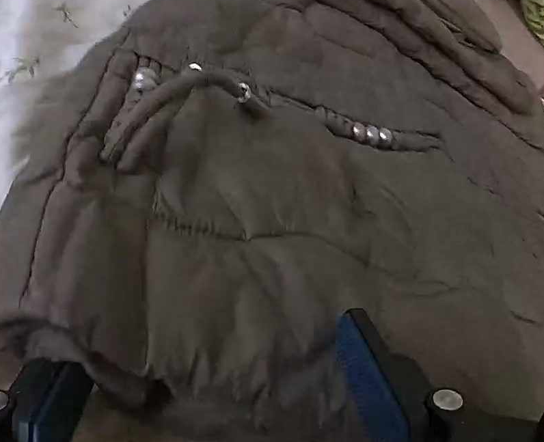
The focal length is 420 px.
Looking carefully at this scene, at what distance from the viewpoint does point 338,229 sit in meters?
0.15

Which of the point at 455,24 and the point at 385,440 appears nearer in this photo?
the point at 385,440

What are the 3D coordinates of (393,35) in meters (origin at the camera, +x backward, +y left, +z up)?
(-0.358, -0.118, 0.172)

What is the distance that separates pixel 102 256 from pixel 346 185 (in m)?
0.11

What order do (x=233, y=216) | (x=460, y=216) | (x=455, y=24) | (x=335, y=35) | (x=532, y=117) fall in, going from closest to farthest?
(x=233, y=216) < (x=460, y=216) < (x=335, y=35) < (x=455, y=24) < (x=532, y=117)

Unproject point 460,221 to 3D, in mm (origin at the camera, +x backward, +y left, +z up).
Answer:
(-209, -101, -1)

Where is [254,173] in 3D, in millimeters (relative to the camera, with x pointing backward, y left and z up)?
(-145, 6, 16)

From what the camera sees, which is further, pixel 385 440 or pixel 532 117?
pixel 532 117

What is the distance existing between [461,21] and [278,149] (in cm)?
37.4

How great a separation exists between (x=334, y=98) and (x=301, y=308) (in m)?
0.15

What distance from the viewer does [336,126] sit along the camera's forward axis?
8.50 inches

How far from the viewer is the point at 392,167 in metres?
0.21

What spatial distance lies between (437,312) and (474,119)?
286mm

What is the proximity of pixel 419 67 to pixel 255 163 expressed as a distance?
0.28 meters

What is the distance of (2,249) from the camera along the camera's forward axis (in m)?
0.09

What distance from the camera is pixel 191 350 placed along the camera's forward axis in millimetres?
95

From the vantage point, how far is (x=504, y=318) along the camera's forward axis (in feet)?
0.57

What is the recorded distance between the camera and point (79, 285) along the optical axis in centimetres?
8.9

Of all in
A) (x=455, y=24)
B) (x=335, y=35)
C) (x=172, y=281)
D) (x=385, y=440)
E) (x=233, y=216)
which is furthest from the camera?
(x=455, y=24)

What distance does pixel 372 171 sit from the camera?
0.663ft

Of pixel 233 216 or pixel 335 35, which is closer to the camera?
pixel 233 216

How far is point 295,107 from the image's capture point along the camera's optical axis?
0.20 m

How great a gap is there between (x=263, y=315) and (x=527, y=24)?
2.881ft
